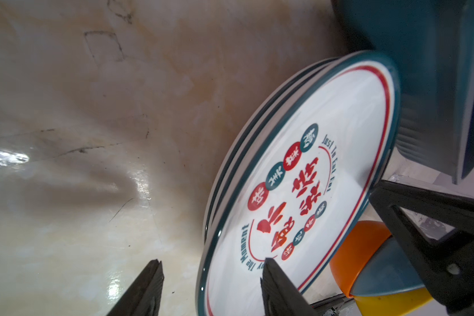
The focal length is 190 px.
- Does dragging the top plate at (312, 159) leftward take it away from the middle of the image?
[1] yes
[2] no
- [2]
- After turning this image 90 degrees to the right, is the top plate at (312, 159) in the bottom or top half?
[1] bottom
[2] top
- [1]
